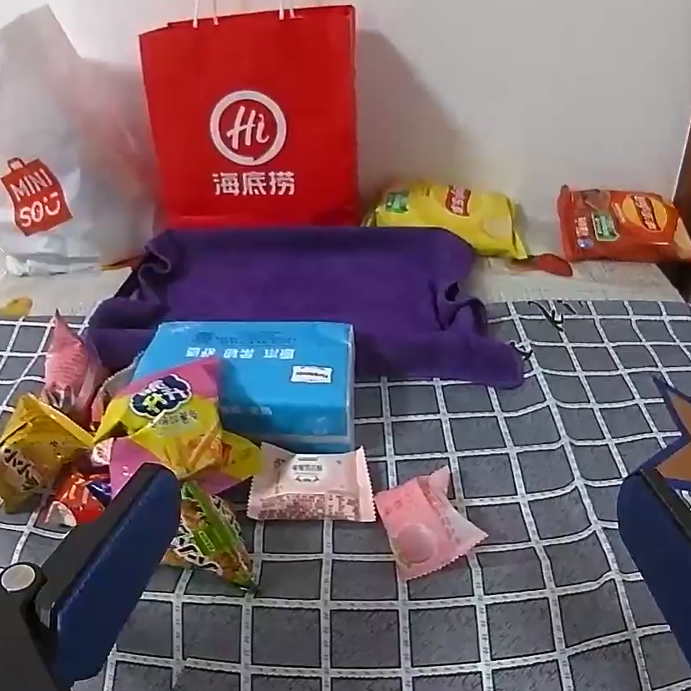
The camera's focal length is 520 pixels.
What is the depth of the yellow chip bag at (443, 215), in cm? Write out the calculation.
Actual size ≈ 16.6 cm
Edges: (377, 205), (517, 228)
Size in pixels = √((517 − 377)² + (228 − 205)²) = 142 px
Depth = focal length × actual size / size in pixels = 520 × 16.6 / 142 = 60.8 cm
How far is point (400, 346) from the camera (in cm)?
40.3
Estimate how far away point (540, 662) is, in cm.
22.5
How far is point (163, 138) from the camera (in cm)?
49.9
